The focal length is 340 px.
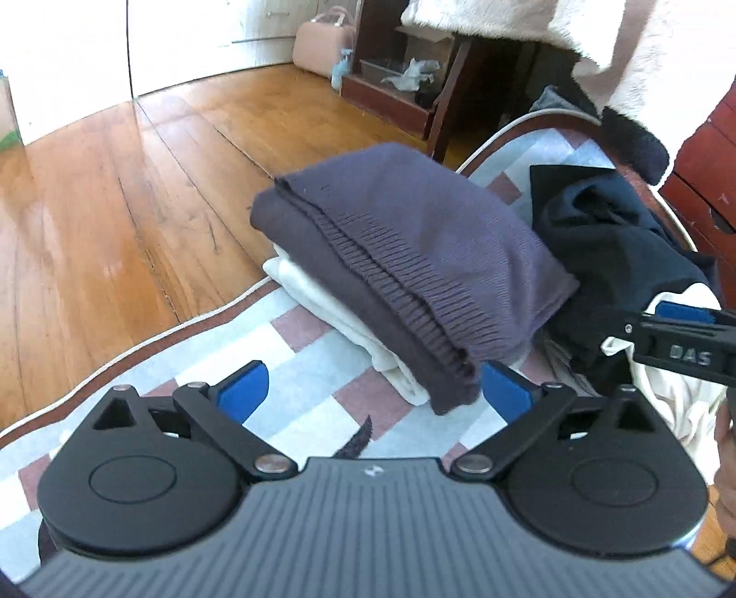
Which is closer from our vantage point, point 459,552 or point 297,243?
point 459,552

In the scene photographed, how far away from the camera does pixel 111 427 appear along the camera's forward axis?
0.241ft

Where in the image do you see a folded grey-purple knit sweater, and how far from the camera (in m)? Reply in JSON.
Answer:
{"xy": [414, 248], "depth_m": 0.348}

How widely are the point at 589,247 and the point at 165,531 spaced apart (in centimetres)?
46.0

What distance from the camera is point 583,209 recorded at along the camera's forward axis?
15.63 inches

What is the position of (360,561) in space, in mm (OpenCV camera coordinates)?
(-2, 40, 43)

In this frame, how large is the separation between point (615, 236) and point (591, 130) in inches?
8.21

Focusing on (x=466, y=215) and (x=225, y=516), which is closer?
(x=225, y=516)

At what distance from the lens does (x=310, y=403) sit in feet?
1.125

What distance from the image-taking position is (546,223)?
16.32 inches

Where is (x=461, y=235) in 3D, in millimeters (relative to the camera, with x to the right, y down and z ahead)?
(97, -79, 372)

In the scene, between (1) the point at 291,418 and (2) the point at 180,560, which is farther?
(1) the point at 291,418

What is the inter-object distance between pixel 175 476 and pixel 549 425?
87 millimetres

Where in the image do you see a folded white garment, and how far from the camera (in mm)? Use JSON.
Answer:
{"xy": [331, 303], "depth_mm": 358}

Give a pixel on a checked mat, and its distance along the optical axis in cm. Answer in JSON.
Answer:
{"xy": [299, 363], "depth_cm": 36.3}

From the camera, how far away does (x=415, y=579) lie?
3.9cm

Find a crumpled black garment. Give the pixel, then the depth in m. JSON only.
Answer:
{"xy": [612, 248], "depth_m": 0.345}

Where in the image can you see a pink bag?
(321, 46)

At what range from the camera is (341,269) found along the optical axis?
0.340 meters

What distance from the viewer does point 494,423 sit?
1.146 feet

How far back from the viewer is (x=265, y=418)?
13.16 inches

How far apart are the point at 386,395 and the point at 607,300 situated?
28.2cm
